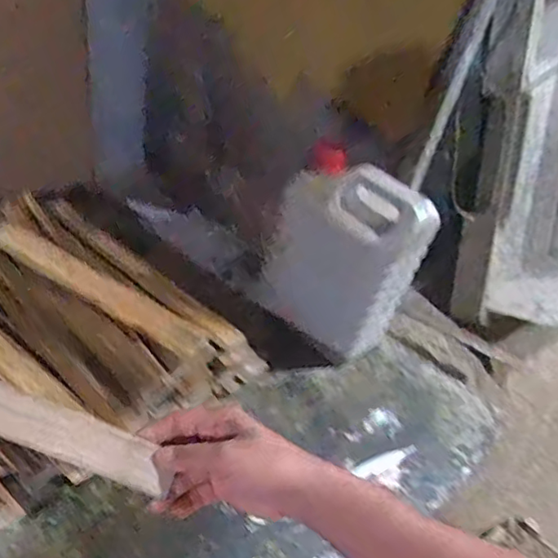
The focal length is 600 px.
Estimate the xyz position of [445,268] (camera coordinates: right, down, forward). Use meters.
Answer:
(0.290, -0.007, 1.192)

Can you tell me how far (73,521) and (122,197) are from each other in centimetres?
61.3

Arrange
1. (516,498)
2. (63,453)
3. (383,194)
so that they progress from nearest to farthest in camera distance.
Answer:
(63,453) < (383,194) < (516,498)

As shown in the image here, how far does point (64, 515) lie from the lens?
0.572 m

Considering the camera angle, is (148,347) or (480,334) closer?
(148,347)

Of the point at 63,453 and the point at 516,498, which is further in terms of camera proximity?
the point at 516,498

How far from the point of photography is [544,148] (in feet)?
4.365

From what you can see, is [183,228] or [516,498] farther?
[516,498]

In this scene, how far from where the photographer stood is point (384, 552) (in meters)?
0.439

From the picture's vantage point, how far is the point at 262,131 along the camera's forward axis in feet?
2.962

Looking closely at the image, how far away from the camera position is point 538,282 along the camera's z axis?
1.363m

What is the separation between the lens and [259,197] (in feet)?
3.127

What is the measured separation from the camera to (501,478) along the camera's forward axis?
1.194 metres

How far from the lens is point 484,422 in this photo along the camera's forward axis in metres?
0.804

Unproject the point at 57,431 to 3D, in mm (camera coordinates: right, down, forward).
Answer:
(-173, 118, 436)

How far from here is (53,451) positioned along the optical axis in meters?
0.432

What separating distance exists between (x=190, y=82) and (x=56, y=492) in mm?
629

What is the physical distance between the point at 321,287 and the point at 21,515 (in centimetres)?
45.2

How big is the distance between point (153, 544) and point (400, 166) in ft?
1.751

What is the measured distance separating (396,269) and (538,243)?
2.526 feet

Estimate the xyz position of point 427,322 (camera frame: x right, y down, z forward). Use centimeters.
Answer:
(26.9, 9.1, 120.3)

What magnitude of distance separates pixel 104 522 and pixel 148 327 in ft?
0.706

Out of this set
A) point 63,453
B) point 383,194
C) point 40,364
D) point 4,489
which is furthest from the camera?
point 383,194
